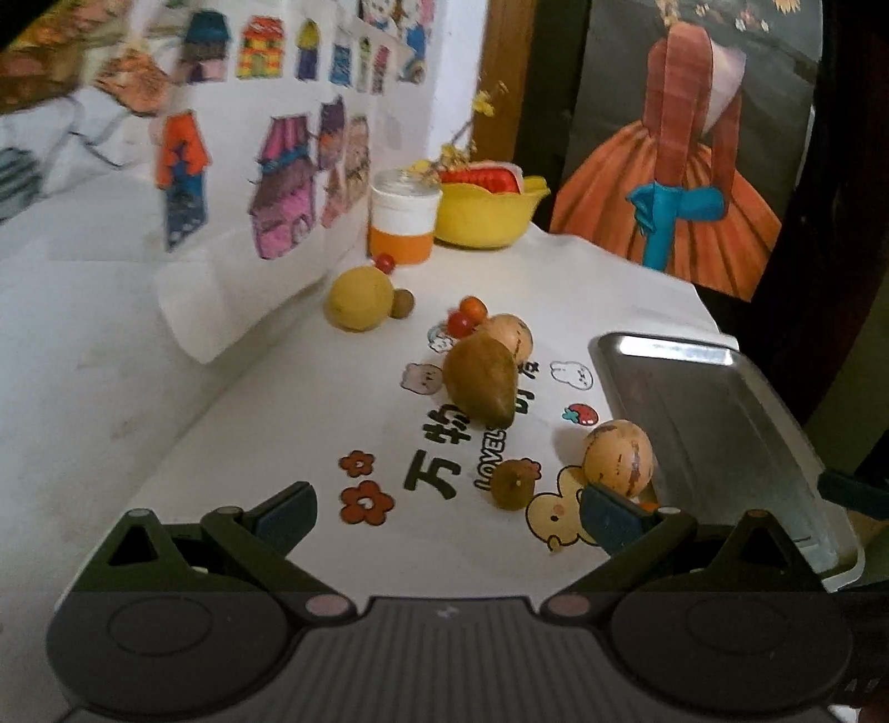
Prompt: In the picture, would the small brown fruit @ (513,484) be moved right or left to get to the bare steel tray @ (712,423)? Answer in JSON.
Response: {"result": "right"}

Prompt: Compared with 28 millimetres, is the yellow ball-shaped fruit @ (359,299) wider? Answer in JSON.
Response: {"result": true}

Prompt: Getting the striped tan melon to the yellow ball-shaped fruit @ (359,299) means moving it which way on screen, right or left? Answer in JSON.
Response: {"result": "left"}

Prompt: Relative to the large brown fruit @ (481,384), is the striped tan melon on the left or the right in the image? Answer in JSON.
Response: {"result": "right"}

